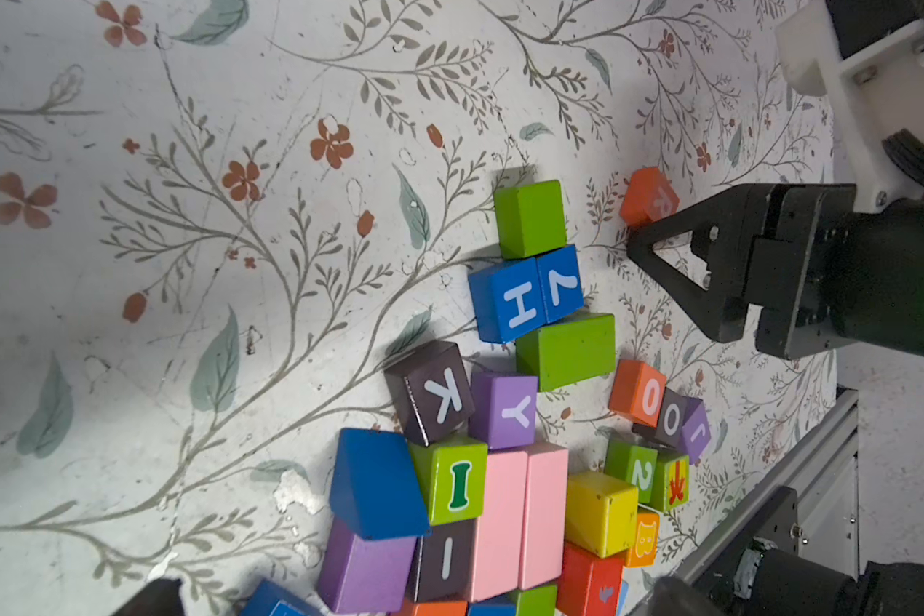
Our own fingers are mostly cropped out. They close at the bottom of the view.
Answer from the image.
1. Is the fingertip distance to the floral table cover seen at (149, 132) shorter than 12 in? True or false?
true
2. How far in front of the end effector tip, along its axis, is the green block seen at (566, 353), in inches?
5.8 in
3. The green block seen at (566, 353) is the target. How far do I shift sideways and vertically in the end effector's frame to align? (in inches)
2.5 in to the right and 1.3 in down
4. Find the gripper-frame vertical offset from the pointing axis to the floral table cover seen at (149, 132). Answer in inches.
2.8 in up
